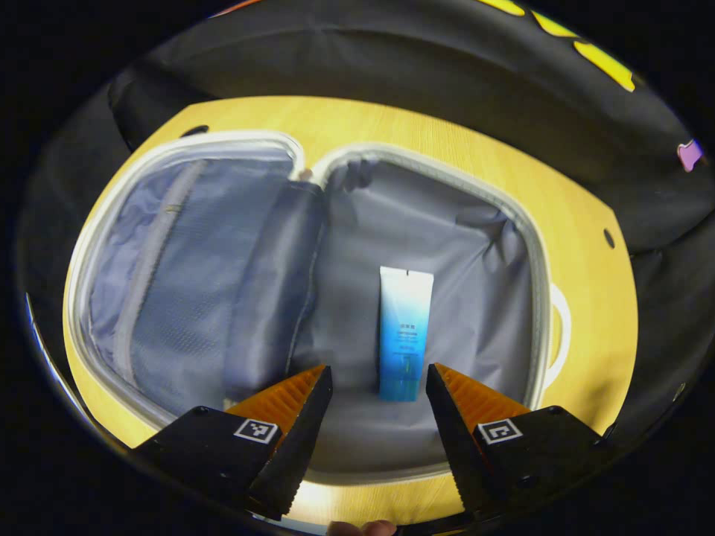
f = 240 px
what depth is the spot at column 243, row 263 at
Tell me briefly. Roughly 157 millimeters from the viewpoint.
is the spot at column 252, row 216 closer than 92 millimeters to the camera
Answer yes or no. no
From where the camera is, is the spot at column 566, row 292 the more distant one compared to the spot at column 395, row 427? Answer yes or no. yes
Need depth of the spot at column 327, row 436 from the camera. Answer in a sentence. That's 145 millimeters.
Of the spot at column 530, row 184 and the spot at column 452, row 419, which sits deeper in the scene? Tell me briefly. The spot at column 530, row 184, by depth.
